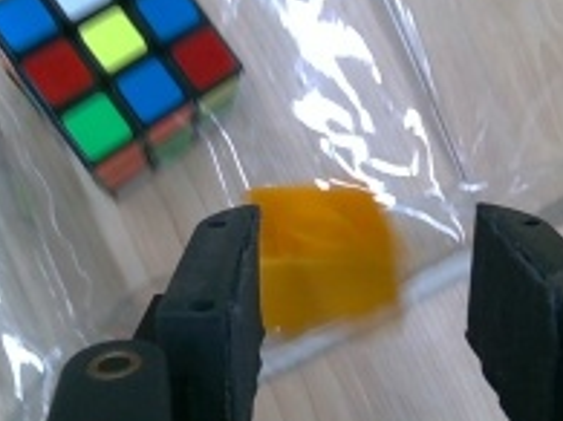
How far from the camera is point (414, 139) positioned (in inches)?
10.46

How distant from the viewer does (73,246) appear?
23.0 centimetres

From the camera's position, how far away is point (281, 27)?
26.0cm

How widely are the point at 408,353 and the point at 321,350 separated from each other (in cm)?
3.6

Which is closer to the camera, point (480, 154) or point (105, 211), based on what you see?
point (105, 211)

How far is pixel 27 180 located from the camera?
0.755ft

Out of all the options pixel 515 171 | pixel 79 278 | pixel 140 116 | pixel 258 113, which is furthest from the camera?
pixel 515 171

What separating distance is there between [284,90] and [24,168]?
0.337 ft

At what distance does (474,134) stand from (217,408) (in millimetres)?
227

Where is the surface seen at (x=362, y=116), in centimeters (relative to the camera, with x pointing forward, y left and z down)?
(26.2, -3.4, -3.9)

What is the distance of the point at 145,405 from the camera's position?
61 millimetres

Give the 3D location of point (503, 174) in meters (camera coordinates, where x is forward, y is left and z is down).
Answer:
(0.273, -0.098, -0.016)

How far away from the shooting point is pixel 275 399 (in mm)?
237

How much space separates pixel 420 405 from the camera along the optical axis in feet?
0.817

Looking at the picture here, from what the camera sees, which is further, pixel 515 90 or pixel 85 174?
pixel 515 90

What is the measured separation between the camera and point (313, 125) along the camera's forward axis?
25.7cm

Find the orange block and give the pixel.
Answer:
(324, 258)

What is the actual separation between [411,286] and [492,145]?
76 millimetres
